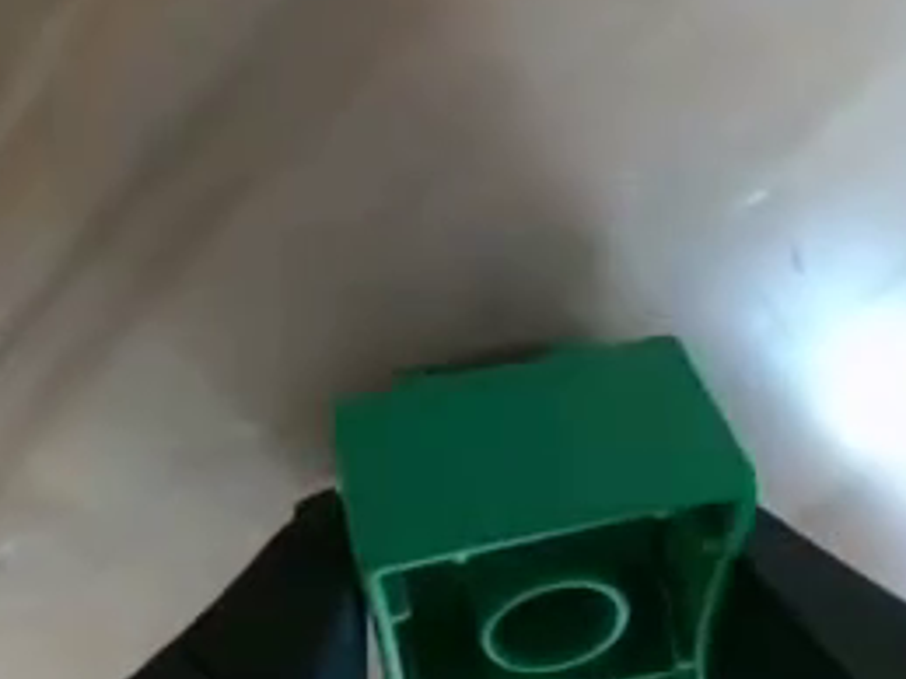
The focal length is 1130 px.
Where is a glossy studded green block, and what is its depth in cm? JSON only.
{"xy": [543, 477], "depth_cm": 9.1}
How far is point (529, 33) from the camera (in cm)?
8.8
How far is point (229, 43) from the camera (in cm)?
8.3
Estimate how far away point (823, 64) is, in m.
0.10
